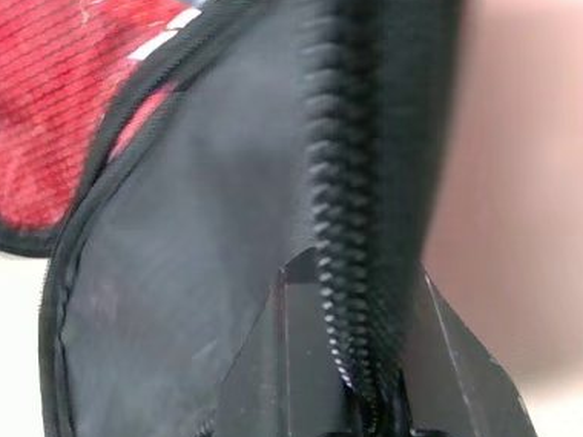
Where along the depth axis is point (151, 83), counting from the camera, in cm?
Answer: 20.0 cm
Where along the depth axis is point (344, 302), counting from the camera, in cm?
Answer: 6.0 cm
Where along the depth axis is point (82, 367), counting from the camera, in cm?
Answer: 20.2 cm
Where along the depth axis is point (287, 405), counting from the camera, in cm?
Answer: 6.2 cm
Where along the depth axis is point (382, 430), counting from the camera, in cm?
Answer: 6.8 cm
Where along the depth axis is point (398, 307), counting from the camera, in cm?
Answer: 6.3 cm
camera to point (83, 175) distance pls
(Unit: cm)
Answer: 22.4 cm
